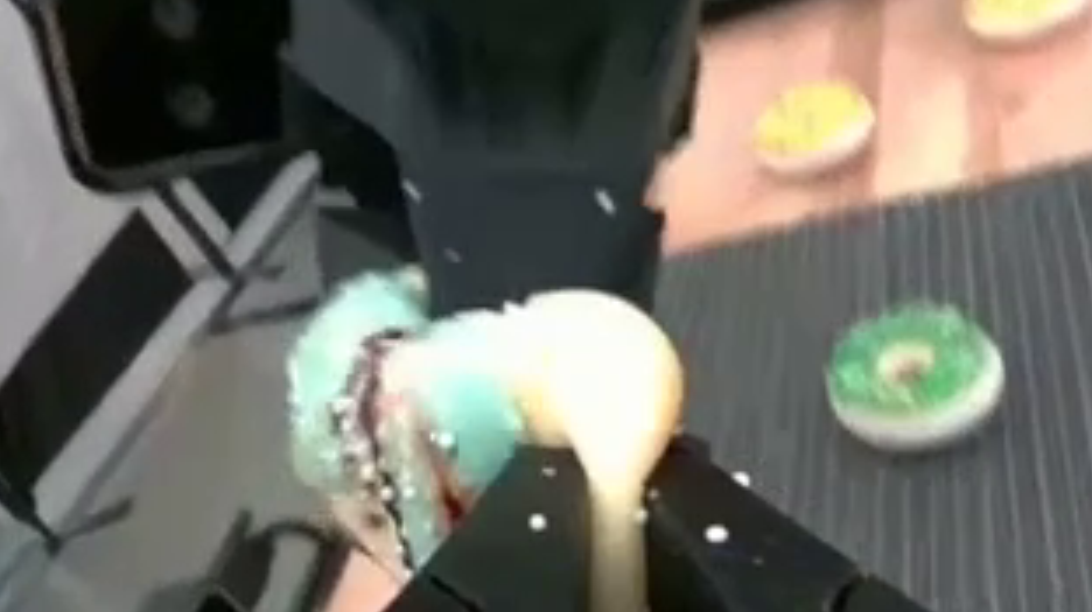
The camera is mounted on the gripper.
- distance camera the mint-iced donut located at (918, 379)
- 32.7 centimeters
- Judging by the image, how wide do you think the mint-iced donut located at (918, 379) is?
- 4.9 centimeters
